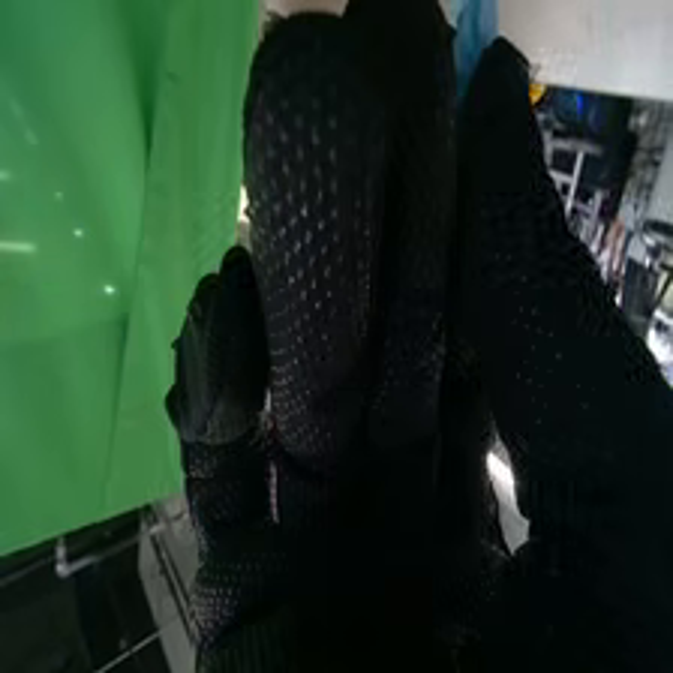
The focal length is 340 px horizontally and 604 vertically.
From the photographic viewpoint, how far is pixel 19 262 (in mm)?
929

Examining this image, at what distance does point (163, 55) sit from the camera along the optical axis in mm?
1010

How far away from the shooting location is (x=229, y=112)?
1162 millimetres

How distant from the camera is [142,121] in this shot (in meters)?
1.012

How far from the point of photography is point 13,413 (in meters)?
1.007

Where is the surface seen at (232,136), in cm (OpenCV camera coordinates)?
(-37.4, -38.8, 118.2)

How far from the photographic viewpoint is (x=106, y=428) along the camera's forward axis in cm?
115.4

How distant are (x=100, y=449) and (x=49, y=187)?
1.668 ft

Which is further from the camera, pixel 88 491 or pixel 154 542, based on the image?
pixel 154 542

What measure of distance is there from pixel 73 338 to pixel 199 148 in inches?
20.07

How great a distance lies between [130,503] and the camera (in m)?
1.263

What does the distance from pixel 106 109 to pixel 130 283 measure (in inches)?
11.80

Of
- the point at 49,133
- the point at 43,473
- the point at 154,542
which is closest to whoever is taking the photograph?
the point at 49,133

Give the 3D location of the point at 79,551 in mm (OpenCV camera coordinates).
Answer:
(-1691, 794, 2186)

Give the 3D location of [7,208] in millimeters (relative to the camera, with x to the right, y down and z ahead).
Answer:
(-878, -187, 892)

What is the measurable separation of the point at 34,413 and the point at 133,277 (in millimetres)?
366

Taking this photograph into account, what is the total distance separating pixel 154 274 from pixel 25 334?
1.145ft

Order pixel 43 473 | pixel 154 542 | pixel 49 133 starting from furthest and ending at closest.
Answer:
pixel 154 542, pixel 43 473, pixel 49 133

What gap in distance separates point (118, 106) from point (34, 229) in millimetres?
294

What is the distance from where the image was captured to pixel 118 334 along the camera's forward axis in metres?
1.105

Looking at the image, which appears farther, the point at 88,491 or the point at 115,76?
the point at 88,491

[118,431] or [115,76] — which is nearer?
[115,76]

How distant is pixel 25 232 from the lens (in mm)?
921
